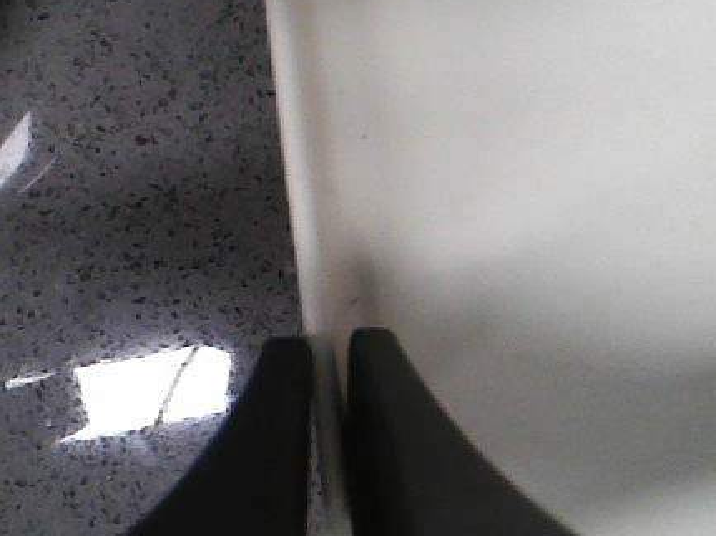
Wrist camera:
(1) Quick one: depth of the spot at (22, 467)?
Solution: The depth is 8.4 in.
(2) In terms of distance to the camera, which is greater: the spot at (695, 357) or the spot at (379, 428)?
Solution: The spot at (695, 357), it's more distant.
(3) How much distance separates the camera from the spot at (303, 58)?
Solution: Roughly 5.9 in from the viewpoint.
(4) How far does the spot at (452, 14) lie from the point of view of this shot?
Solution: The depth is 5.6 in.
